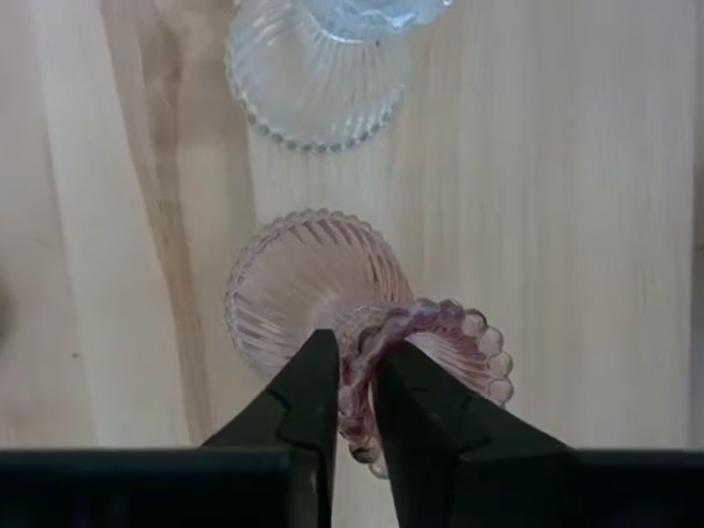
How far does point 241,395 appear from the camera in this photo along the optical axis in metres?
0.23

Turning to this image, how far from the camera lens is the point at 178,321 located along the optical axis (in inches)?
8.75

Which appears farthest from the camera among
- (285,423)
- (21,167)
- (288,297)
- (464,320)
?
(21,167)

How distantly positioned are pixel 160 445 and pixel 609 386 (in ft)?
0.71

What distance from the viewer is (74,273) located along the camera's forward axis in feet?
0.69

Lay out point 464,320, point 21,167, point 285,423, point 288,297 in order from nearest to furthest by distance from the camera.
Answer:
1. point 285,423
2. point 464,320
3. point 288,297
4. point 21,167

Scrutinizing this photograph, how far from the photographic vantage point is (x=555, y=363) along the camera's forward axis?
0.22 m

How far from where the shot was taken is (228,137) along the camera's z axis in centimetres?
21.9

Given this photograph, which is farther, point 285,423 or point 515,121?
point 515,121

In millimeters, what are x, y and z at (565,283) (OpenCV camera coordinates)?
(94, 9, 218)

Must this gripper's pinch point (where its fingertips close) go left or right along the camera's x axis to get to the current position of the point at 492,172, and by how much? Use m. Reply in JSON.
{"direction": "right", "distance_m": 0.057}

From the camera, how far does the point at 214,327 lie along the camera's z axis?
226 millimetres

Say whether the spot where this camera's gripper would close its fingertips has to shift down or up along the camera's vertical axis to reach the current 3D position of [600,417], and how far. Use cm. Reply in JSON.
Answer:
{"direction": "down", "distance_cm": 5.2}

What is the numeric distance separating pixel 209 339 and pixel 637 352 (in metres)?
0.20

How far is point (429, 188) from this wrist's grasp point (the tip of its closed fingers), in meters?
0.11

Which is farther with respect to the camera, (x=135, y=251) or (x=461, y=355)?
(x=135, y=251)

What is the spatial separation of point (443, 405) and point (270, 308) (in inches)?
3.42

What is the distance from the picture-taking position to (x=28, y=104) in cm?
19.7

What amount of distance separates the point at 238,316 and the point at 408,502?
0.307 ft

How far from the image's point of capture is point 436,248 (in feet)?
0.67

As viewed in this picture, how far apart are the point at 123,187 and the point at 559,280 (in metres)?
0.20

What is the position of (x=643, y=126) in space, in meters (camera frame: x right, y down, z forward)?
(0.126, -0.060, 0.218)

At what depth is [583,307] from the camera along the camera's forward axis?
22.2 centimetres

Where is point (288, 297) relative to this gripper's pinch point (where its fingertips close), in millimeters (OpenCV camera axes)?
(-21, -10, 35)

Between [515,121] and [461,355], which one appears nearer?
[461,355]

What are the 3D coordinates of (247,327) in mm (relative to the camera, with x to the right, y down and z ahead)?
(-35, 21, 154)

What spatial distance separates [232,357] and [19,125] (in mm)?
143
